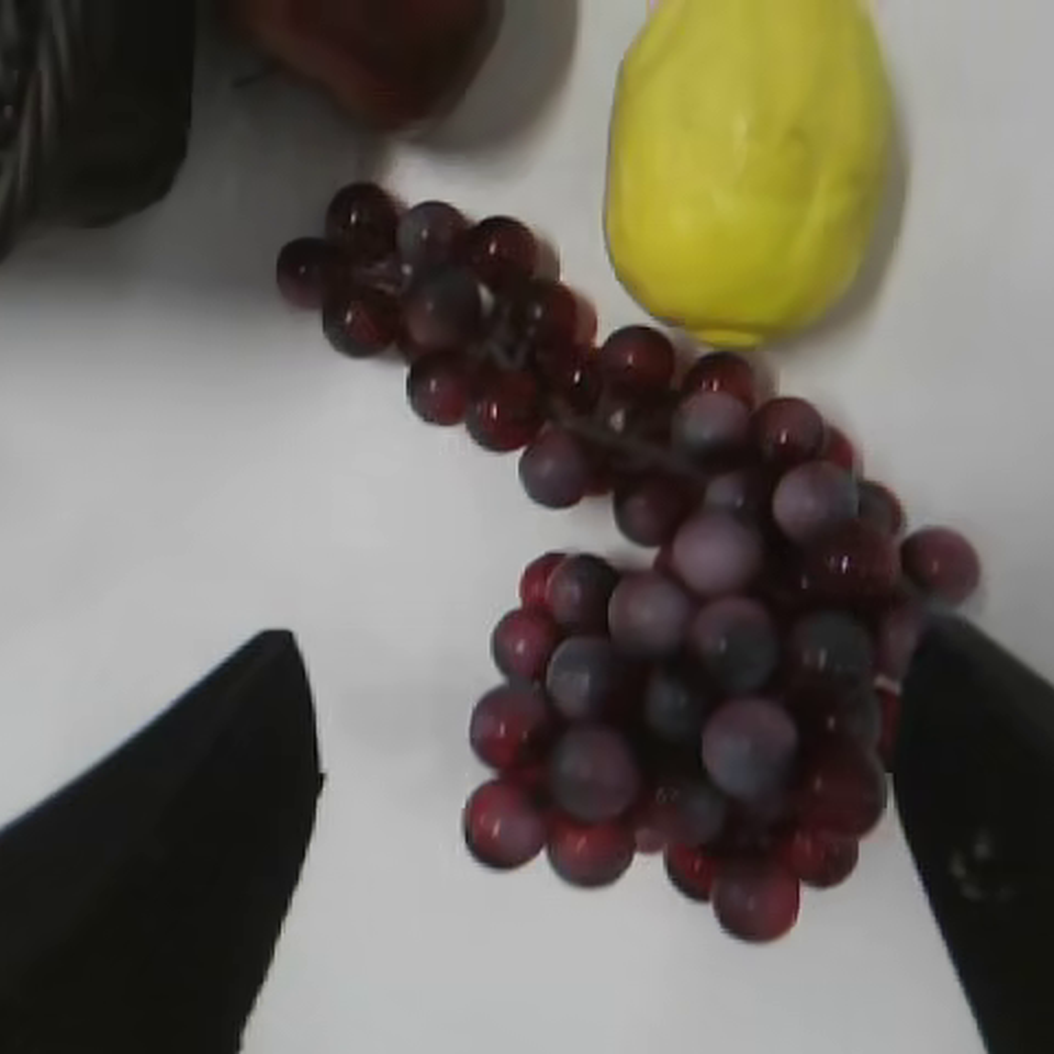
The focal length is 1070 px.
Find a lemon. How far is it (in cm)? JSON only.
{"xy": [747, 161], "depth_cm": 22.0}
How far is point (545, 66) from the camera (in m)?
0.28
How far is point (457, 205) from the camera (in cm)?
28.7
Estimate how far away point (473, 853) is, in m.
0.22
